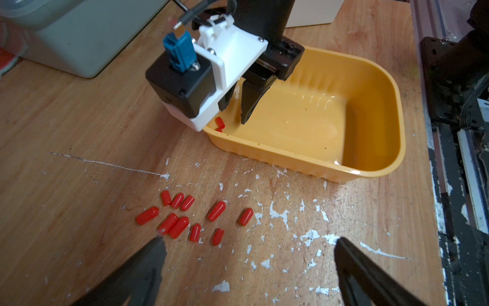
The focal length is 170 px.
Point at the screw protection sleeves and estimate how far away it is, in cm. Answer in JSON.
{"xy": [217, 210], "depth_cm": 20.6}
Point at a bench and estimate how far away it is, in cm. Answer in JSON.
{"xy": [79, 119], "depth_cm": 26.7}
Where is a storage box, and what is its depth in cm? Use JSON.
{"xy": [304, 161], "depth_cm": 18.4}
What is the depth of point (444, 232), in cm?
20.9
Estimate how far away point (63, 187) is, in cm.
22.4
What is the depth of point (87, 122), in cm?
26.5
